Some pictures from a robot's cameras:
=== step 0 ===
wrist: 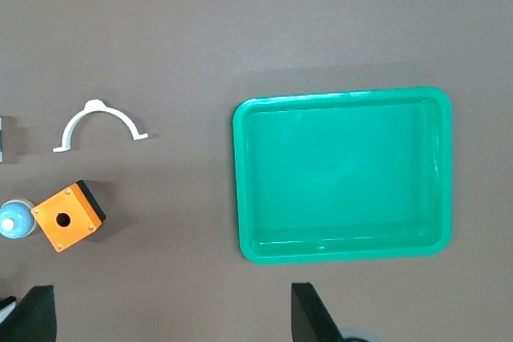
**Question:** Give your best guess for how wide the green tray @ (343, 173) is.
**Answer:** 33.0cm

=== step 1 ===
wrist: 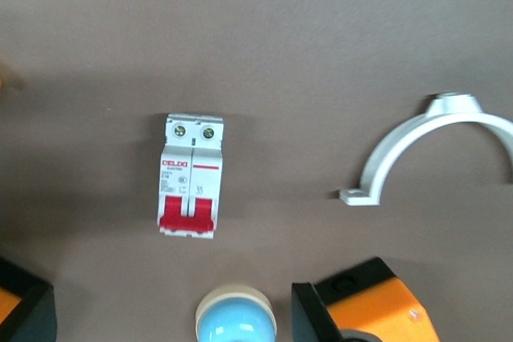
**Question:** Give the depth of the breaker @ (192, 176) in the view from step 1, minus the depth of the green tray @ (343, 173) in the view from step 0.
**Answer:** -40.6cm

